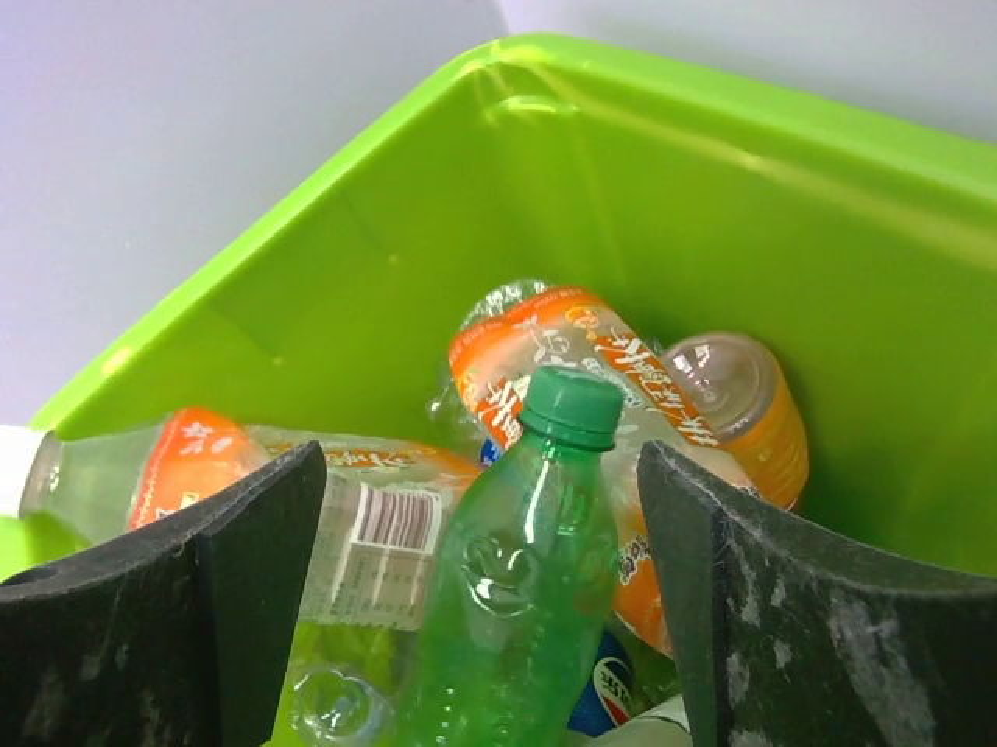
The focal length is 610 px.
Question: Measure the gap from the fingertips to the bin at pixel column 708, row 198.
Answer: 15.0 centimeters

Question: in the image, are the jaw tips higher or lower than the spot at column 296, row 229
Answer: lower

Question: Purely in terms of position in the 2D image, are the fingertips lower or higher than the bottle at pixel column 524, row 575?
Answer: higher

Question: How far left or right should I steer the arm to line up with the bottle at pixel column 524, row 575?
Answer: right 1.2 centimeters

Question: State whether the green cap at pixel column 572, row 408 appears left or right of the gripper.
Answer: right

